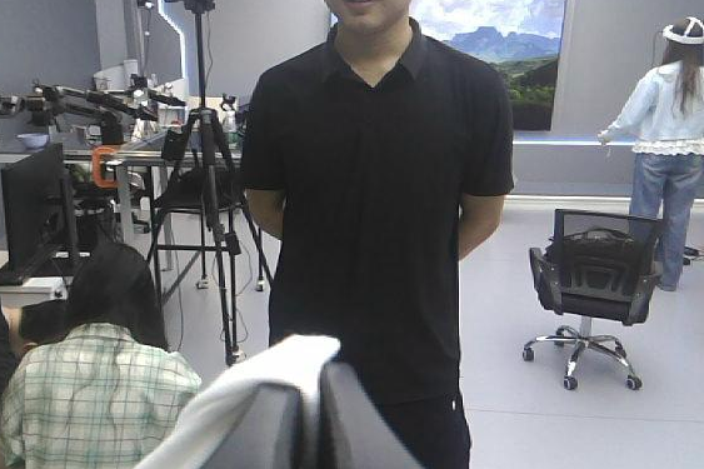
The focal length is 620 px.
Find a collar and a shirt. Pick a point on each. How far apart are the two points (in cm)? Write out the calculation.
Collar: pixel (333, 65), depth ~ 99.5 cm
Shirt: pixel (372, 165), depth ~ 101.0 cm
Gap in the image plane ~ 17.1 cm
Depth gap = 101.0 - 99.5 = 1.5 cm
Total distance = sqrt(gap in the image plane**2 + depth gap**2) = sqrt(17.1**2 + 1.5**2) = 17.2 cm
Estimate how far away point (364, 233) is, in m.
1.053
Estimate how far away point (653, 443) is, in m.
2.335
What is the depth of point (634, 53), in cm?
475.4
